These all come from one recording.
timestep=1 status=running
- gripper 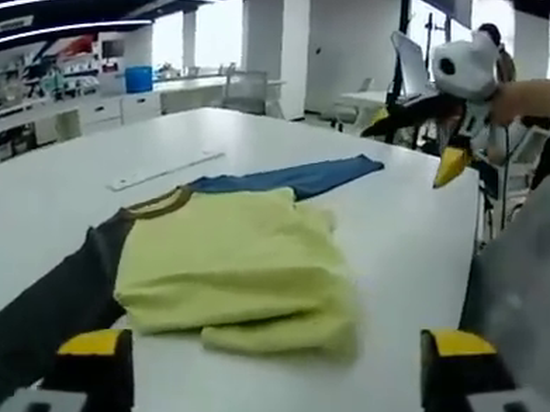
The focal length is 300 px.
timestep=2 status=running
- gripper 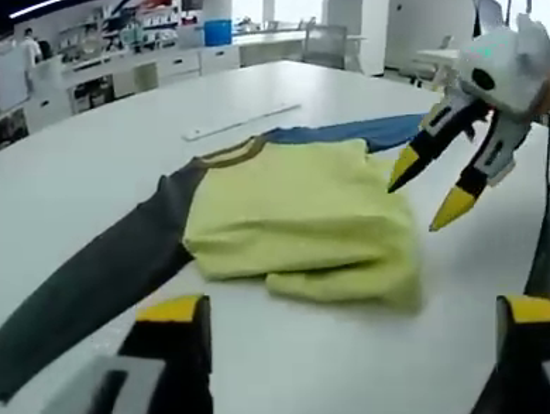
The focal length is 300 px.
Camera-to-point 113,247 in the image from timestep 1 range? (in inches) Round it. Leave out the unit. 14
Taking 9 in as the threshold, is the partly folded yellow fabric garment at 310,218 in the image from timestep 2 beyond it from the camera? yes
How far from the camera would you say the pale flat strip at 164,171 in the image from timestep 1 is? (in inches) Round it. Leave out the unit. 23
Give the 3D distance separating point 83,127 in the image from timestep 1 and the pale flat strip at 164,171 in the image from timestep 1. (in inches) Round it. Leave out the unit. 78
